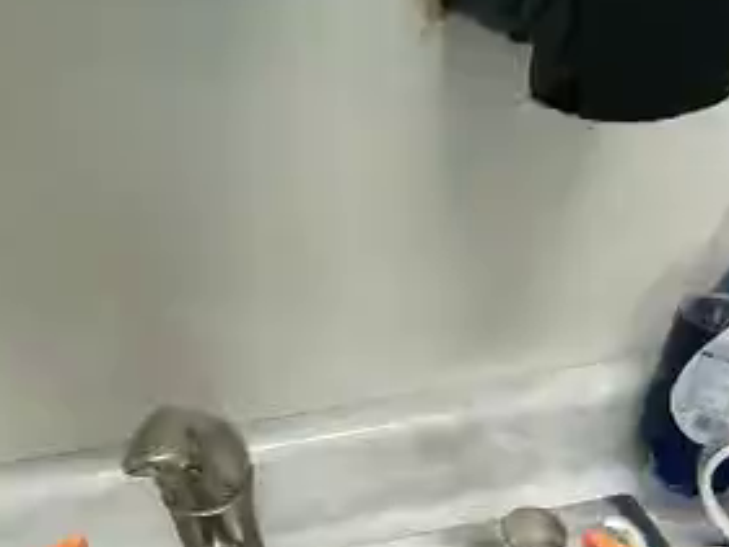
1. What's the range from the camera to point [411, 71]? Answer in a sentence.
From the viewpoint of this photo, point [411, 71] is 33.4 centimeters away.
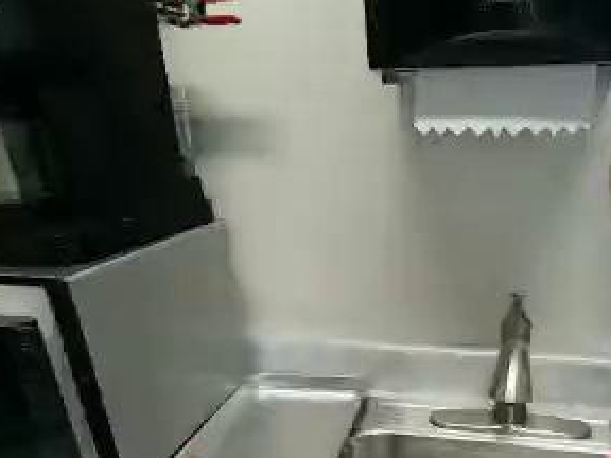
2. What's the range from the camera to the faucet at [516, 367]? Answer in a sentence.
From the viewpoint of this photo, the faucet at [516, 367] is 69.7 centimeters away.
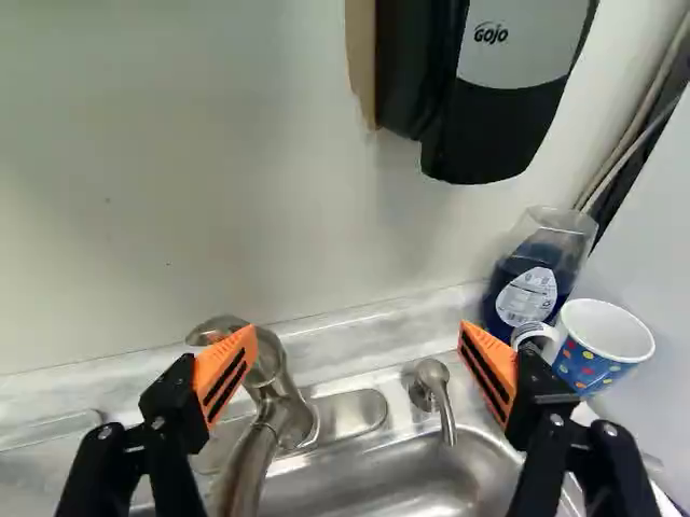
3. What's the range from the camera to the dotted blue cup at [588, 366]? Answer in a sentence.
From the viewpoint of this photo, the dotted blue cup at [588, 366] is 27.7 centimeters away.
